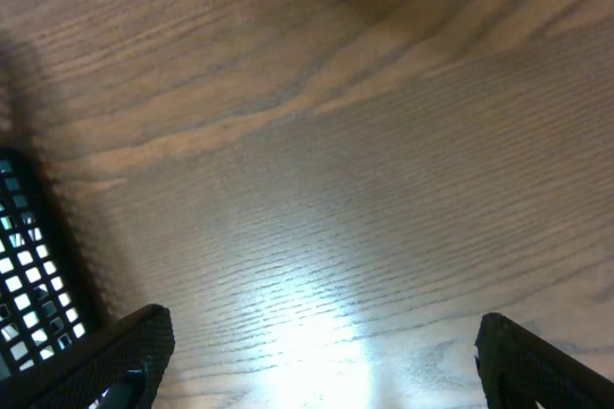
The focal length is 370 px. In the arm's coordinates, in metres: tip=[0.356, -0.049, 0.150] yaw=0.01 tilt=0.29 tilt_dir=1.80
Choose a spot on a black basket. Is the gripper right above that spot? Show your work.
Black basket: at (27, 307)
Spot straight below the gripper: (338, 219)
Error right in the picture ≈ -0.189 m
Error up in the picture ≈ -0.049 m
Picture right, in the arm's axes = (cos(yaw), sin(yaw)) = (cos(0.01), sin(0.01)) = (1.000, 0.010)
Picture up, in the arm's axes = (-sin(yaw), cos(yaw)) = (-0.010, 1.000)
Move = error right * picture right + error up * picture up = -0.189 * (1.000, 0.010) + (-0.049) * (-0.010, 1.000) = (-0.189, -0.051) m
New position = tip + move = (0.356, -0.049) + (-0.189, -0.051) = (0.167, -0.100) m
Length of the move = sqrt((-0.189)^2 + (-0.051)^2) = 0.196 m
Lined up (within 0.02 m)? 0.196 >= 0.02, so no
